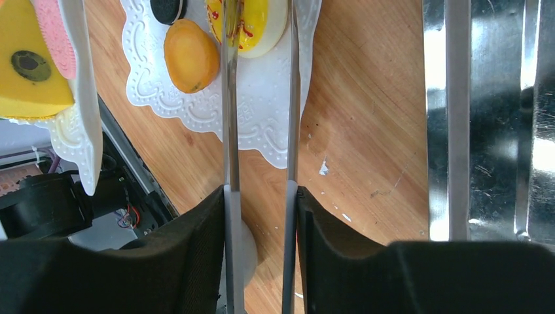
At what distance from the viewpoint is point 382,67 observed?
0.18 metres

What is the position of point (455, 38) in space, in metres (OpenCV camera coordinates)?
(0.095, -0.061, 0.146)

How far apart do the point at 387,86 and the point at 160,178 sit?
32.8cm

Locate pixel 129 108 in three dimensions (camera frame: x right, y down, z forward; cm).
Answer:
(-20.6, -6.7, 39.6)

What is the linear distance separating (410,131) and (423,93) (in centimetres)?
2.4

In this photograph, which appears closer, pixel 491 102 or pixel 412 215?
pixel 491 102

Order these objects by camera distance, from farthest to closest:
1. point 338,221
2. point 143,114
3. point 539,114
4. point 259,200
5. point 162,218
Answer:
point 162,218, point 143,114, point 259,200, point 539,114, point 338,221

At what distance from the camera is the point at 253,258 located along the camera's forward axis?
0.27m

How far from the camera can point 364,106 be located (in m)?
0.19

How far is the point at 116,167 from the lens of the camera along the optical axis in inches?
17.94

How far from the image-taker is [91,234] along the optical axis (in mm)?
596

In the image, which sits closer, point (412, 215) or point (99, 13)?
point (412, 215)

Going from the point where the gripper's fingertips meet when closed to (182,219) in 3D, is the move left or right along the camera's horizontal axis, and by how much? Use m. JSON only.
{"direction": "left", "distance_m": 0.026}

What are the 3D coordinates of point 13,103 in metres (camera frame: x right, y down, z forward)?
(-0.141, -0.028, 0.151)

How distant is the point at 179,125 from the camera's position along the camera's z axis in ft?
1.09

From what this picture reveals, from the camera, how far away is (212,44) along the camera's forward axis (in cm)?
24.0

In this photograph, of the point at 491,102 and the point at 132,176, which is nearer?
the point at 491,102

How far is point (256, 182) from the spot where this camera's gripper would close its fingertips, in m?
0.13

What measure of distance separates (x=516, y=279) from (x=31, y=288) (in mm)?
55

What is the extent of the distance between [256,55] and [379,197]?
13.8 cm

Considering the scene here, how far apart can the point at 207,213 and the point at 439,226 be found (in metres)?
0.15

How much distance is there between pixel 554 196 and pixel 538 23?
0.277 feet

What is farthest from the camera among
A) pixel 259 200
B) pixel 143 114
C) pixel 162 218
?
pixel 162 218

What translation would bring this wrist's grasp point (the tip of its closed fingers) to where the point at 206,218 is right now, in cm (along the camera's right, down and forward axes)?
(-1.8, 0.2, -5.2)

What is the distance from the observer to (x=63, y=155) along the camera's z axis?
167 millimetres

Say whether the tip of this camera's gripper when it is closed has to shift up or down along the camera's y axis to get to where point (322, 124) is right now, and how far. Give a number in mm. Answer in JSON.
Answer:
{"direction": "up", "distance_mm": 43}

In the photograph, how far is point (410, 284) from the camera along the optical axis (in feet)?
0.10
